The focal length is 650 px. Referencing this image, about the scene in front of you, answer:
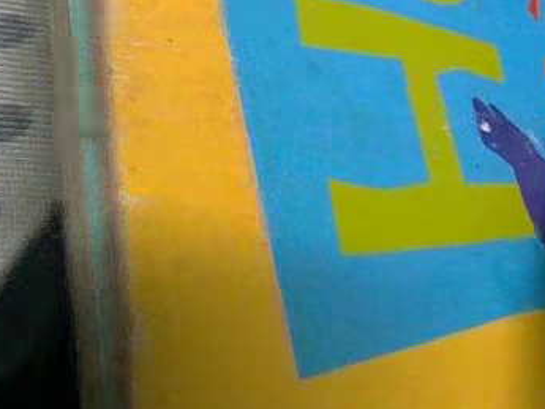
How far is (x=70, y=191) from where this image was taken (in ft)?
0.204

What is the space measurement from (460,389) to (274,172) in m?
0.035

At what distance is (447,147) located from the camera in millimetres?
86

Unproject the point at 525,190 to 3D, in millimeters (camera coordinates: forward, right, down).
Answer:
(93, 38, -2)

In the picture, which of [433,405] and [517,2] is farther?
[517,2]

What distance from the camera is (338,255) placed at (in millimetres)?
71

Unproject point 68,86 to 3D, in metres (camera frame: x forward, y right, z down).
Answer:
(0.063, -0.019, -0.011)

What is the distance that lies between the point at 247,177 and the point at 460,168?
0.034 meters

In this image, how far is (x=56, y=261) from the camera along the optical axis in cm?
7.0

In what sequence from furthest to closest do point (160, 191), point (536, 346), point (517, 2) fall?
1. point (517, 2)
2. point (536, 346)
3. point (160, 191)

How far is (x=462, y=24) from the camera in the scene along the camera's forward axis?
98 millimetres

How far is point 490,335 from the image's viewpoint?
8.1 centimetres

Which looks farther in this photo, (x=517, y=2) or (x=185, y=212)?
(x=517, y=2)

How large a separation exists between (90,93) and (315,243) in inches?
1.08

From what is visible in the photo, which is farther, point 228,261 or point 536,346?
point 536,346

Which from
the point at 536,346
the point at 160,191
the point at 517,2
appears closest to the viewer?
the point at 160,191

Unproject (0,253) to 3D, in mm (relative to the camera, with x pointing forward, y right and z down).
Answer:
(82, -32, 6)

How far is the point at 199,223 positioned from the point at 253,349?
0.013 meters

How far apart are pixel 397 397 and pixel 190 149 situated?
35mm

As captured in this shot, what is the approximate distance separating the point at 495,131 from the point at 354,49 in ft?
0.089

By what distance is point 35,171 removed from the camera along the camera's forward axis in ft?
0.277

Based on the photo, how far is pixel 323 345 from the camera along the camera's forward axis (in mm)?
68

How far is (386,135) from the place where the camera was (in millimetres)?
80
